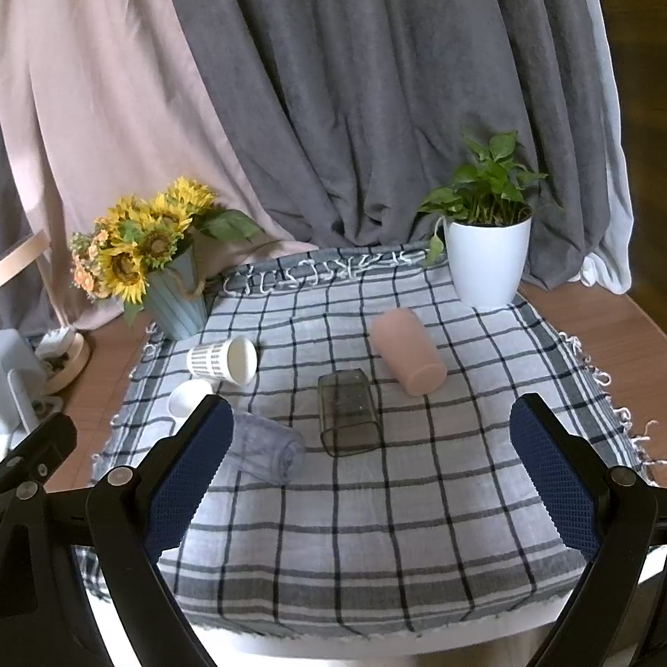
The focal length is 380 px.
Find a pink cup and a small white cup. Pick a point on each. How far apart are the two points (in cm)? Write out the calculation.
Pink cup: pixel (397, 333), depth ≈ 49.2 cm
Small white cup: pixel (187, 396), depth ≈ 44.4 cm
Gap across the image ≈ 29.0 cm
Depth gap = 49.2 − 44.4 = 4.8 cm
Distance = √(gap across the image² + depth gap²) = √(29.0² + 4.8²) = 29.4 cm
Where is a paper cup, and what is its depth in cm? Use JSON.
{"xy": [231, 360], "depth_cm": 51.1}
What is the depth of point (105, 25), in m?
0.418
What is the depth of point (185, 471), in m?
0.079
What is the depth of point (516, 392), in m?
0.453
